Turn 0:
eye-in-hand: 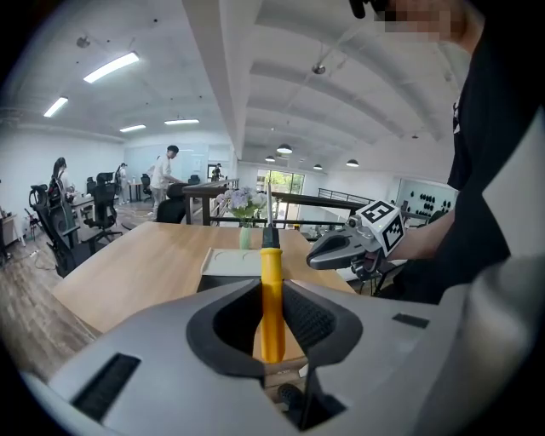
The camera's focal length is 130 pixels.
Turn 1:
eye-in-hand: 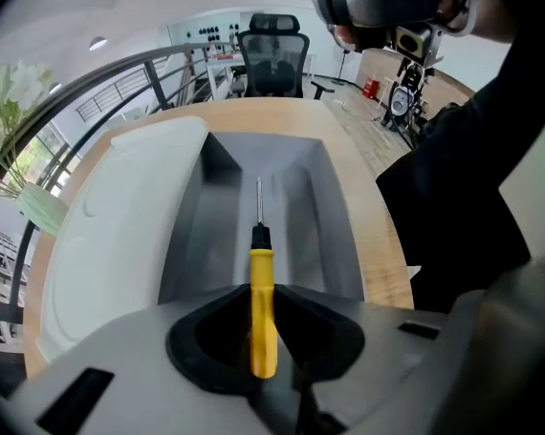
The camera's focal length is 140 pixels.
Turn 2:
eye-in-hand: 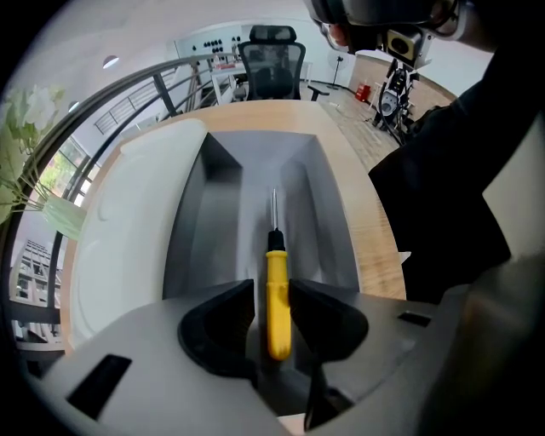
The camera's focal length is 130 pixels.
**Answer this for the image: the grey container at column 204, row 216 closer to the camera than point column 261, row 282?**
No

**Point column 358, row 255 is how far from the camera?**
~0.13 meters

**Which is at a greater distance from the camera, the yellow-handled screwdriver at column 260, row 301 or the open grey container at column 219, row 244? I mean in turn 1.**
The open grey container

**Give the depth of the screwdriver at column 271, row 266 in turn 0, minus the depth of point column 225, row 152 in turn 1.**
-0.04 meters

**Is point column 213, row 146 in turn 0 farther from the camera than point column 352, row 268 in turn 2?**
Yes

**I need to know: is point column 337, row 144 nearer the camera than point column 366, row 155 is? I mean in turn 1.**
Yes

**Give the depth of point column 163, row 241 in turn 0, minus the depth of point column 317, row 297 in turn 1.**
0.51 meters

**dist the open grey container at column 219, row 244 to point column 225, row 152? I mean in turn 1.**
~0.11 meters

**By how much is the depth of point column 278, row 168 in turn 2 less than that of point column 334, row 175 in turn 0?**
5.82 meters

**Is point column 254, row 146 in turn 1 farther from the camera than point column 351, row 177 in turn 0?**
No

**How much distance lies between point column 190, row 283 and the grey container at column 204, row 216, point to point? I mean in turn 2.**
~0.07 meters

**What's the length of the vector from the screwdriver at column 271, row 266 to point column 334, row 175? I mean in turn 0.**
~7.06 meters

